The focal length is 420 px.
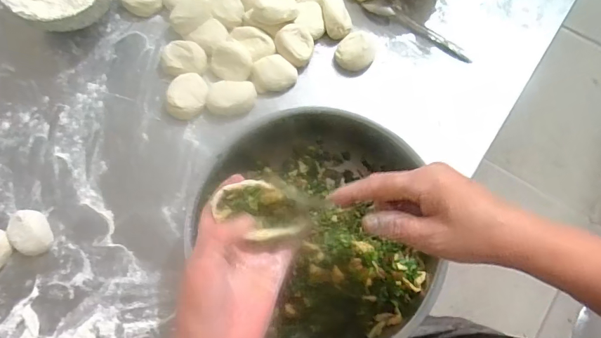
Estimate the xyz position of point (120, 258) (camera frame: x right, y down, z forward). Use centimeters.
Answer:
(-20.6, 10.2, 48.4)

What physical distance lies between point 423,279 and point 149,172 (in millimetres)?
338

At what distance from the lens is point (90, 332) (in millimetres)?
460

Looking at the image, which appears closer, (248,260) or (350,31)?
(248,260)

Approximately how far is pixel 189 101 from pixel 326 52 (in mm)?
187

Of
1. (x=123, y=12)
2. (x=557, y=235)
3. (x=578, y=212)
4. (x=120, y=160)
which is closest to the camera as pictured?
(x=557, y=235)

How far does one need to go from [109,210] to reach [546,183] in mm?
1266

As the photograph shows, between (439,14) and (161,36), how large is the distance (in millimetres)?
383

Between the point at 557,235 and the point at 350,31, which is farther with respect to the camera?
the point at 350,31

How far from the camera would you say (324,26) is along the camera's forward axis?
55.5 cm

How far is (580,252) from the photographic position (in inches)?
10.62

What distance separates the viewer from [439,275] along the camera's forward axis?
40.3 cm

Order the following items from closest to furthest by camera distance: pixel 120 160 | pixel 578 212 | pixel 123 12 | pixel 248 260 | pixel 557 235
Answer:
pixel 557 235 → pixel 248 260 → pixel 120 160 → pixel 123 12 → pixel 578 212

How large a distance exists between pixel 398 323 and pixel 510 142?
3.617ft

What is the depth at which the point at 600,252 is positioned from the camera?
26.7 centimetres

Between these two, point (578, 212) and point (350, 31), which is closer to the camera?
point (350, 31)

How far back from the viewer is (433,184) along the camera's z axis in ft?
0.966

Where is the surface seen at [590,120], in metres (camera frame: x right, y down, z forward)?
(0.904, -0.152, 1.319)

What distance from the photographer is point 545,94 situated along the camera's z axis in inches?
51.69

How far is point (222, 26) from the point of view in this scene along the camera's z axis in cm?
55.8

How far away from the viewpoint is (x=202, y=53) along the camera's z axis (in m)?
0.549

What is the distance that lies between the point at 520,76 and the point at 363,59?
0.666 feet

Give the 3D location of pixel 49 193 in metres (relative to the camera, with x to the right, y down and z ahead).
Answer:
(-0.300, 0.029, 0.506)
